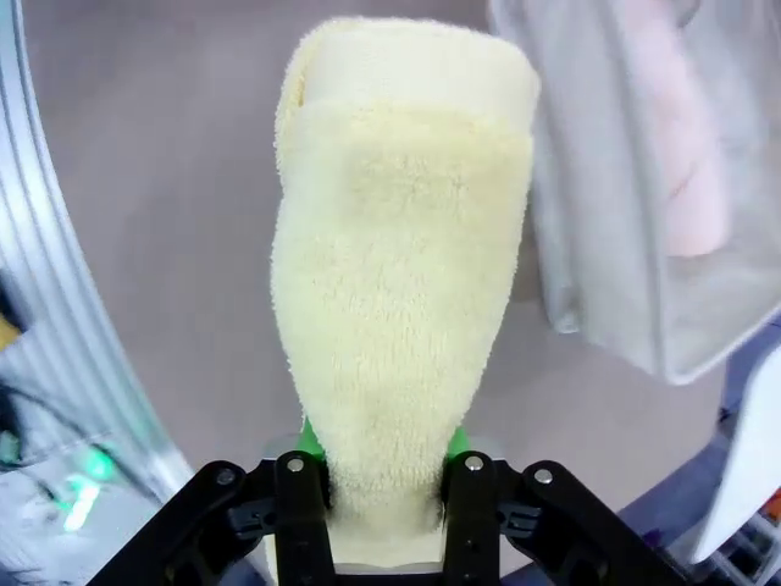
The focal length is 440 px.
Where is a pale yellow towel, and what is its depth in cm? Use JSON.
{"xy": [405, 115], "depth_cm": 9.5}
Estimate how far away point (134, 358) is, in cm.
27.4
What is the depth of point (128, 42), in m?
0.215
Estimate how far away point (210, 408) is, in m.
0.299
